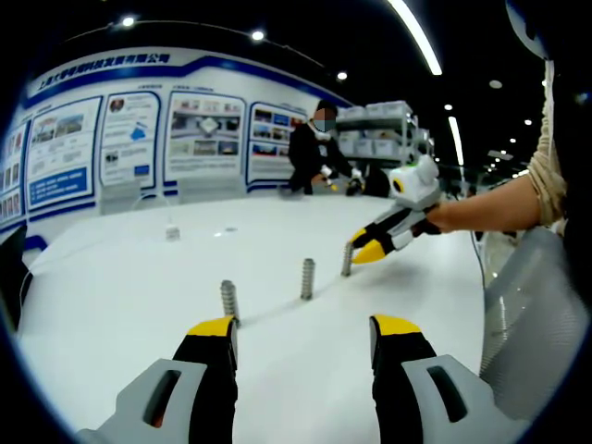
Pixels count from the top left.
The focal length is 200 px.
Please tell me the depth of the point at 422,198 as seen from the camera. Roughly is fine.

About 25 cm.

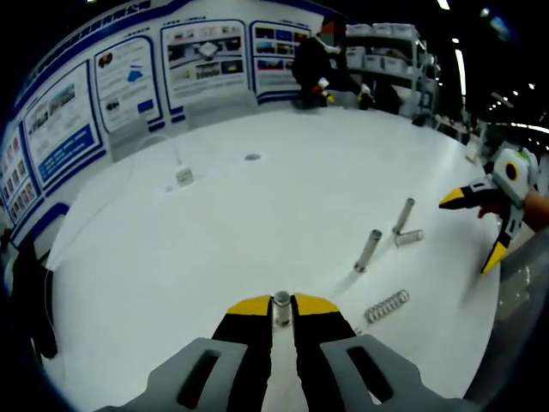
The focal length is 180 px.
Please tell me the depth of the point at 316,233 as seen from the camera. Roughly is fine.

About 23 cm.

